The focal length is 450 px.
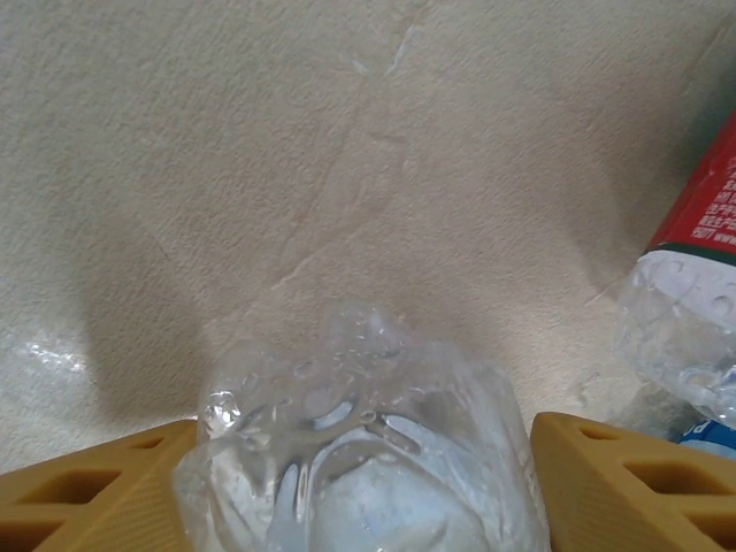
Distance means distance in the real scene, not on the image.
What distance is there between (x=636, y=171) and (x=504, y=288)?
4.4 cm

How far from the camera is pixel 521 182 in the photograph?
104mm

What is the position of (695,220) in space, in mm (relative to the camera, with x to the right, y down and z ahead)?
(65, -10, 87)

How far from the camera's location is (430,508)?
77 millimetres

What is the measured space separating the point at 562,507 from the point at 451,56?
0.088 meters

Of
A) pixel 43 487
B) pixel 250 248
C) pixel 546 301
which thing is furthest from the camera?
pixel 546 301

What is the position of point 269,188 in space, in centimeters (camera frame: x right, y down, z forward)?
(-1.8, -1.7, 8.8)

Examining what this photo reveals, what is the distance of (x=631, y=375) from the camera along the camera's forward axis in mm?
140

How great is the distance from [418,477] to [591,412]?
8.7 centimetres

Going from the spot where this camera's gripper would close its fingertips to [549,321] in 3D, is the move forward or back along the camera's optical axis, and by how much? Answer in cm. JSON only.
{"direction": "forward", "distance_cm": 2.8}

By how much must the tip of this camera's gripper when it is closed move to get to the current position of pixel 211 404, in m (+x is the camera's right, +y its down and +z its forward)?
(-0.034, -0.006, 0.002)

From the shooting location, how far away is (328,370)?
99 millimetres

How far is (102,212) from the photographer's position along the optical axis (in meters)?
0.081

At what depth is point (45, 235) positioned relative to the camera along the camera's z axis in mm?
80

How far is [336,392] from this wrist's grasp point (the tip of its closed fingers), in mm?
11

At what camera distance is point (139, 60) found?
75 mm

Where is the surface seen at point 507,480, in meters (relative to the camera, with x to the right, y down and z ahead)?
(0.028, 0.041, 0.088)

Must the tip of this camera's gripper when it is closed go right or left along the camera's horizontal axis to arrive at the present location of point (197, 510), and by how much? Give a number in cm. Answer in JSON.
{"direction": "left", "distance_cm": 3.1}

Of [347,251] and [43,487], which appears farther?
[347,251]

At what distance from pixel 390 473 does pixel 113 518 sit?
43 mm

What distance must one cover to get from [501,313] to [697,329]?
4.2 cm

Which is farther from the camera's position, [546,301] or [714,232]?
[546,301]

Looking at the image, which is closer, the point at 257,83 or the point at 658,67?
the point at 257,83

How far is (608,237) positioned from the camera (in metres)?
0.117

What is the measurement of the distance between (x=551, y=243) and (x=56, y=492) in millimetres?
113

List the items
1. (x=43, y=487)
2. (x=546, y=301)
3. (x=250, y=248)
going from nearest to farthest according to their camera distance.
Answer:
(x=43, y=487) < (x=250, y=248) < (x=546, y=301)

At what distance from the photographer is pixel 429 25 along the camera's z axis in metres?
0.086
